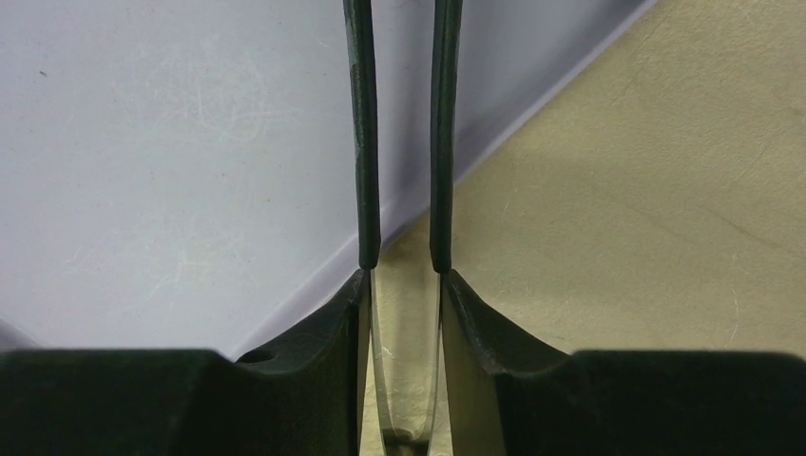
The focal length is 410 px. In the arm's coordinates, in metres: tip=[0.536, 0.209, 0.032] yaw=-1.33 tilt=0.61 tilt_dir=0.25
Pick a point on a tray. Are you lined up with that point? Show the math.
Tray: at (177, 192)
Going straight down, the gripper lands at: (407, 263)
Gap right in the image ≈ -0.084 m
Gap up in the image ≈ 0.030 m
Image right, in the arm's axes = (cos(yaw), sin(yaw)) = (cos(-1.33), sin(-1.33)) = (0.238, -0.971)
Image up, in the arm's axes = (-sin(yaw), cos(yaw)) = (0.971, 0.238)
Move = gap right * image right + gap up * image up = -0.084 * (0.238, -0.971) + 0.030 * (0.971, 0.238) = (0.009, 0.089) m
Goal = tip + move = (0.536, 0.209) + (0.009, 0.089) = (0.545, 0.298) m
Length of the move = sqrt(0.009^2 + 0.089^2) = 0.089 m
Lined up (within 0.02 m)? 0.089 >= 0.02, so no
